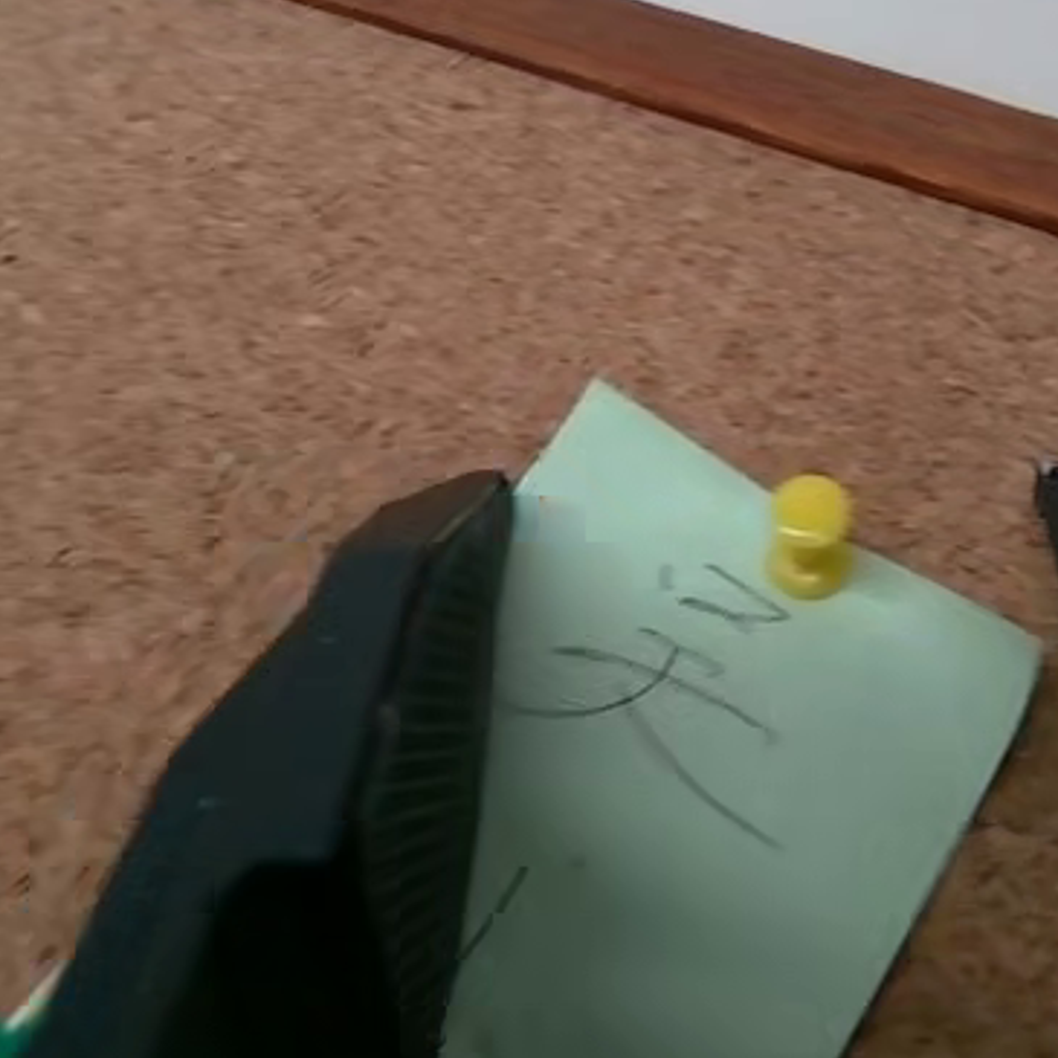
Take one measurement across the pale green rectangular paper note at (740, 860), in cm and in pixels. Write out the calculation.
True size ~ 3.6 cm
Edges: (494, 724), (897, 947)
Size in the image = sqrt((897 - 494)**2 + (947 - 724)**2) = 461 px
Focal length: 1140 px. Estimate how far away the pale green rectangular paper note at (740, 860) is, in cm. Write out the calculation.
Depth = focal length * true size / size in the image = 1140 * 3.6 / 461 = 8.9 cm
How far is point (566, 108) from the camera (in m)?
0.143
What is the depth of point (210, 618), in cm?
10.1
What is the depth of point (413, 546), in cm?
9.1
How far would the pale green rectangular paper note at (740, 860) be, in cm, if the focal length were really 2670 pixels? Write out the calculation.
Depth = focal length * true size / size in the image = 2670 * 3.6 / 461 = 20.9 cm
